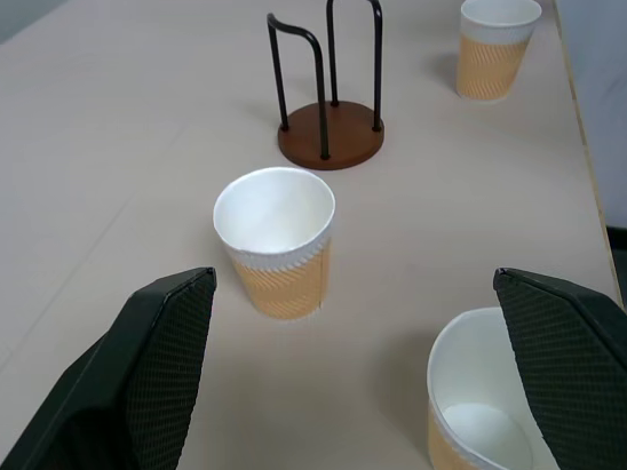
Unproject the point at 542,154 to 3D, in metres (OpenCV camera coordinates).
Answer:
(0.201, -0.070, 0.397)

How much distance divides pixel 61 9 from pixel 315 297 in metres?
0.786

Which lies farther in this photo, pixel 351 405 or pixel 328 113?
pixel 328 113

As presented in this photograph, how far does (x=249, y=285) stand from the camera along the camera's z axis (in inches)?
11.06

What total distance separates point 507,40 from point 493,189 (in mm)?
145

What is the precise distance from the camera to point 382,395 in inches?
10.48

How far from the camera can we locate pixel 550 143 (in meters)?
0.406

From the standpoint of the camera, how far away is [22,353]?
309 mm

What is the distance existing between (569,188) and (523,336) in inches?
12.87

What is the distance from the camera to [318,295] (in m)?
0.302

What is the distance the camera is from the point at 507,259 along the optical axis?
0.325 m

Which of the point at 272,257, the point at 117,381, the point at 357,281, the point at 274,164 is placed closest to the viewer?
the point at 117,381

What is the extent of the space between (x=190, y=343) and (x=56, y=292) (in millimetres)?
314

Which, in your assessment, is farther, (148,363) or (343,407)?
(343,407)

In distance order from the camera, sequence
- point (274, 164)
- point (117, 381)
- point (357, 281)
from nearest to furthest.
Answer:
point (117, 381) < point (357, 281) < point (274, 164)

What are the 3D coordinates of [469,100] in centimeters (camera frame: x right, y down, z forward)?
(15.8, -13.7, 46.1)

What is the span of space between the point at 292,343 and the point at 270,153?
20.4 cm

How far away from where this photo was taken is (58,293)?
0.342 metres

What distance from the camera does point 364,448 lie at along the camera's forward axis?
246 mm

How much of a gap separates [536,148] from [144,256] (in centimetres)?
35.0

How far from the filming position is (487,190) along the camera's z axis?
37.3cm

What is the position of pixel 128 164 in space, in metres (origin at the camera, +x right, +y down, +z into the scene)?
(-0.183, -0.070, 0.444)

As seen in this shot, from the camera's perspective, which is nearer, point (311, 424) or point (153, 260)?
point (311, 424)
